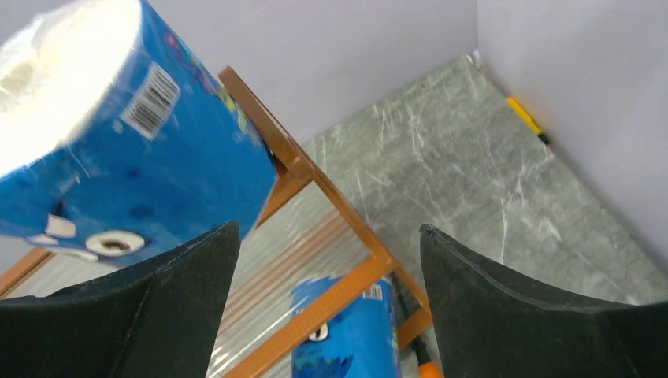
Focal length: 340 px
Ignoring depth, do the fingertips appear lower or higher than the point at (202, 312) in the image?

higher

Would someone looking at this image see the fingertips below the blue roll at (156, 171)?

yes

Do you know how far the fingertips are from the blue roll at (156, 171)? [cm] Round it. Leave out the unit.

7

